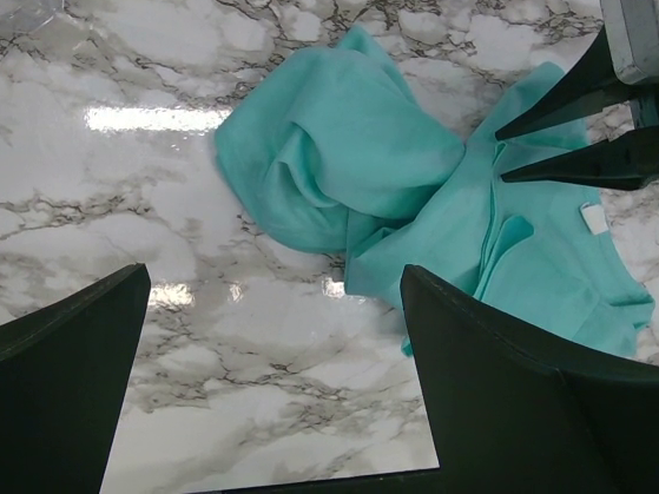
In this wrist-cam shot, is the small white label right of the fingers?
Yes
How far forward is the small white label, measured from the fingertips along where the gripper points?
17.1 cm
